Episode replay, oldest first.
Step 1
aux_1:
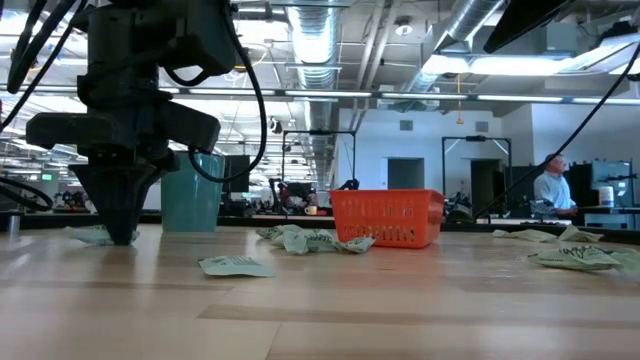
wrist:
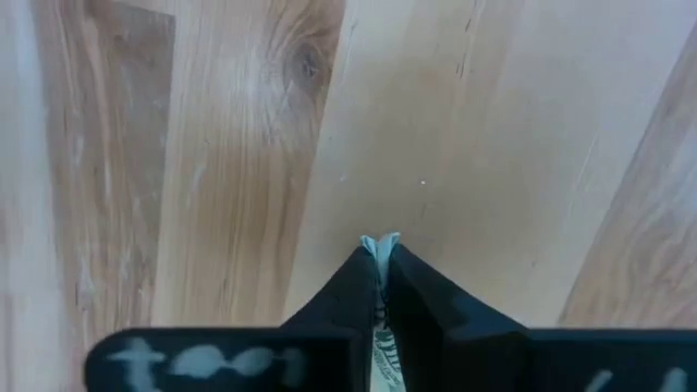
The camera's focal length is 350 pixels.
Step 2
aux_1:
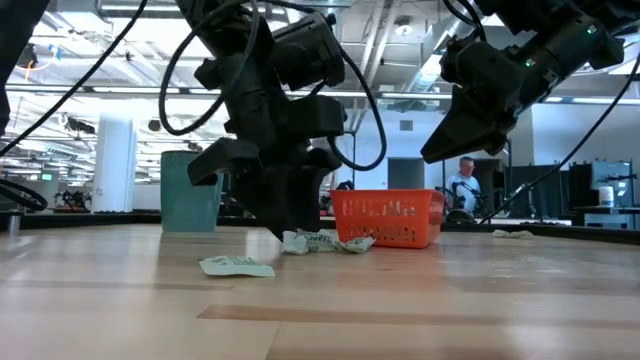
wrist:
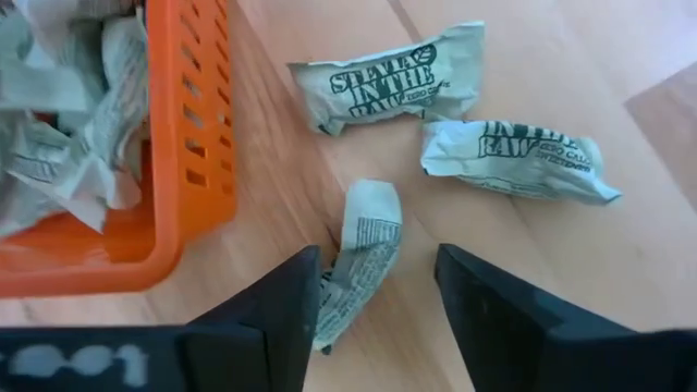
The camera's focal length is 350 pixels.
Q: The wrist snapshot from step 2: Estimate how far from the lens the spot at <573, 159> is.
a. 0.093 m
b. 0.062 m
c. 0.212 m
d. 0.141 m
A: a.
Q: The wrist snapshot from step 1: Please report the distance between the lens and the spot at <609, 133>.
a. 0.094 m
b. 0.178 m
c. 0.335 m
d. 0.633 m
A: a.
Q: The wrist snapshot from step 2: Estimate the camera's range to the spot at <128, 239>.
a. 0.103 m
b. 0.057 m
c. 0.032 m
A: a.
